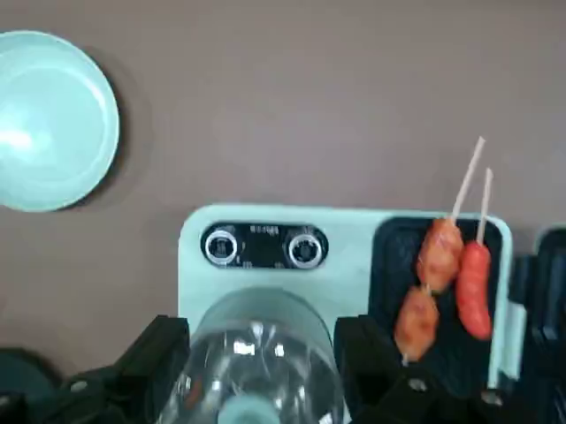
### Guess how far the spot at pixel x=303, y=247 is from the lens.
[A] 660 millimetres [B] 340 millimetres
B

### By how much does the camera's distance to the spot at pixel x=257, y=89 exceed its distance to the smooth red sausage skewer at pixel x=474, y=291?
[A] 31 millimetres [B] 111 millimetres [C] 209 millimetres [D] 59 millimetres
D

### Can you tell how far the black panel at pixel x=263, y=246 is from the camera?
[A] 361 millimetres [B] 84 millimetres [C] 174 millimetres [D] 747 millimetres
A

